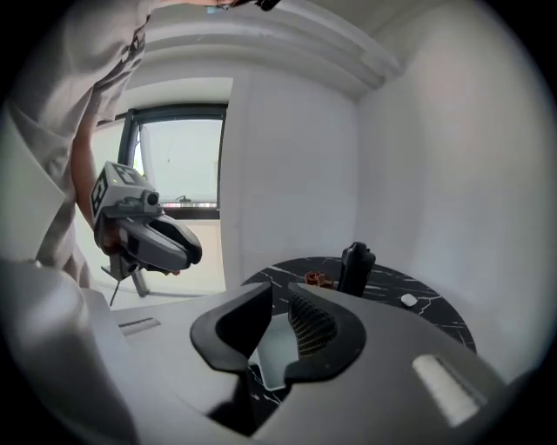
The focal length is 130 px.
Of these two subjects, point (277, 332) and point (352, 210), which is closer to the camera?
point (277, 332)

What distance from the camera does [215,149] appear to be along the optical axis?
3.020 ft

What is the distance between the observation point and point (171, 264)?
0.11 meters

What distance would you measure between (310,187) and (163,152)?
1.20m

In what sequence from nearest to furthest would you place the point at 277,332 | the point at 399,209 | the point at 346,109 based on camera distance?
the point at 277,332
the point at 399,209
the point at 346,109

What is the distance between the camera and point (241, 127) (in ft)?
2.09

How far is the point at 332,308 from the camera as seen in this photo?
6.4 centimetres

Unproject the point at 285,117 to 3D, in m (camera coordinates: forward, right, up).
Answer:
(0.696, 0.042, 0.642)

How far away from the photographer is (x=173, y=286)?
1010mm

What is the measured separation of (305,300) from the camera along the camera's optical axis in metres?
0.08

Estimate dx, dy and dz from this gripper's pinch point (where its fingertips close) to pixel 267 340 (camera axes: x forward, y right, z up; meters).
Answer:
(0.123, -0.018, -0.210)

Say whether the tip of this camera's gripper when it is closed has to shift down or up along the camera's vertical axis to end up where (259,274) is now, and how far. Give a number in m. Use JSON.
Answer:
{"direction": "down", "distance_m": 0.163}

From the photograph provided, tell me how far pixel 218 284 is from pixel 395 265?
1.43 metres

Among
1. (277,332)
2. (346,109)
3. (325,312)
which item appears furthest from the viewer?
(346,109)

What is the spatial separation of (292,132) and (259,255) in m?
0.81

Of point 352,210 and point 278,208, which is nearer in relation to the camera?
point 278,208

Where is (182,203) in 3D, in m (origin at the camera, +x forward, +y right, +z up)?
(0.946, -0.804, 0.141)

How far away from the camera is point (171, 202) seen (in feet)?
3.01

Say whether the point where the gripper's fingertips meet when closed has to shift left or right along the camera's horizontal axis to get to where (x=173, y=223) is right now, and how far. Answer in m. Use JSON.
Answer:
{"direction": "left", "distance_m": 0.152}

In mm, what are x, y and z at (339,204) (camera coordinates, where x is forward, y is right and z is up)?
(923, 450, 120)

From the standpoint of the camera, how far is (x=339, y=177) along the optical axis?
34.74 inches

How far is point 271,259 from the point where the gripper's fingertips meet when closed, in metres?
0.77

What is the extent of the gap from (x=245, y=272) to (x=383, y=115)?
4.616 feet

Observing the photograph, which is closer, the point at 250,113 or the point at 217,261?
the point at 250,113

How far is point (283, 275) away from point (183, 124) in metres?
1.29

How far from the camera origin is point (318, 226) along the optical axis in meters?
0.90

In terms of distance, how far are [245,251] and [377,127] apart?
1.23m
